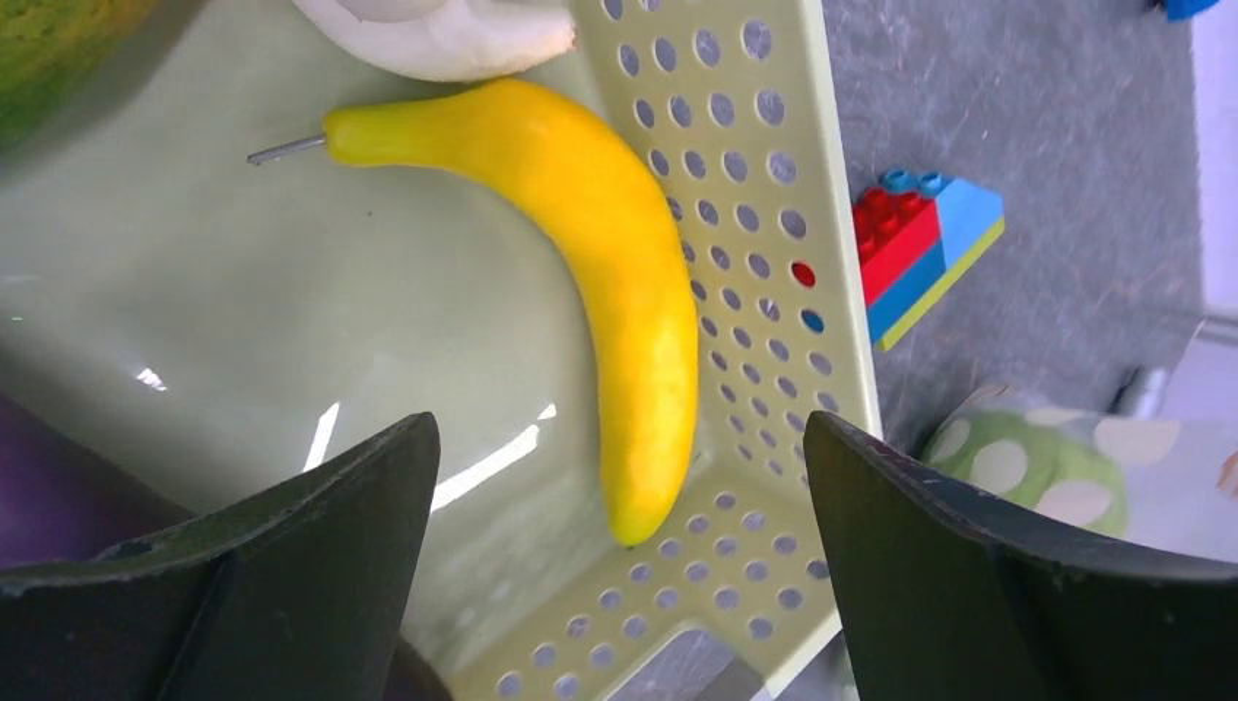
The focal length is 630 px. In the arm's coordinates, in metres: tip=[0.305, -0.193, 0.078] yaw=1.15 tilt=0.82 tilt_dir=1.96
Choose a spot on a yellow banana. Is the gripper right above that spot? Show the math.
Yellow banana: pixel (508, 135)
Going straight down, the gripper lands at: (500, 359)
Gap right in the picture ≈ -0.004 m
Gap up in the picture ≈ 0.067 m
Picture right, in the arm's axes = (cos(yaw), sin(yaw)) = (cos(1.15), sin(1.15)) = (0.408, 0.913)
Picture up, in the arm's axes = (-sin(yaw), cos(yaw)) = (-0.913, 0.408)
Move = gap right * picture right + gap up * picture up = -0.004 * (0.408, 0.913) + 0.067 * (-0.913, 0.408) = (-0.063, 0.024) m
Target = tip + move = (0.305, -0.193) + (-0.063, 0.024) = (0.242, -0.169) m
Length of the move = sqrt((-0.063)^2 + 0.024^2) = 0.067 m
Lined up (within 0.02 m)? 0.067 >= 0.02, so no
